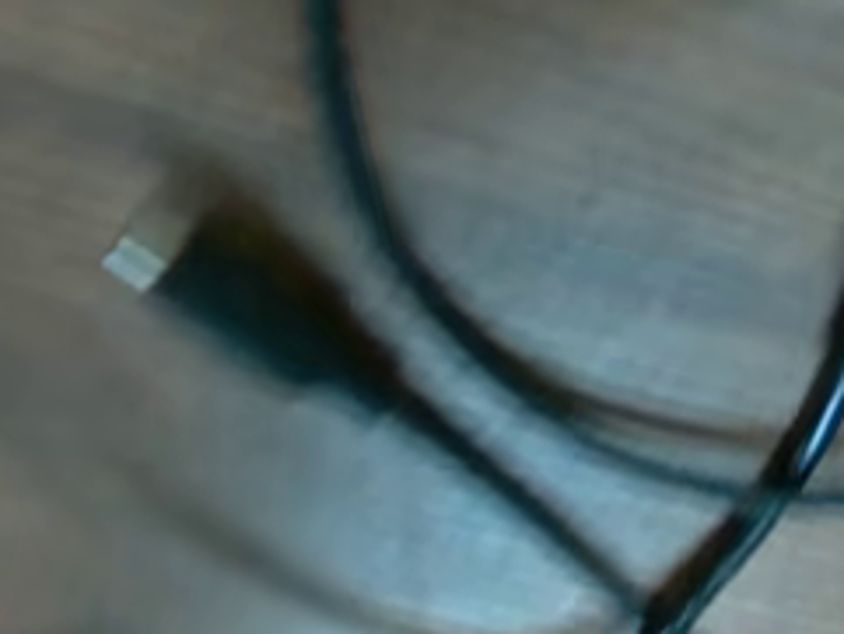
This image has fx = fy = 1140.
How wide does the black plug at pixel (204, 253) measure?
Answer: 0.6 inches
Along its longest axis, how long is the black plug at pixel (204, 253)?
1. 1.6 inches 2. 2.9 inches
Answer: 1. 1.6 inches
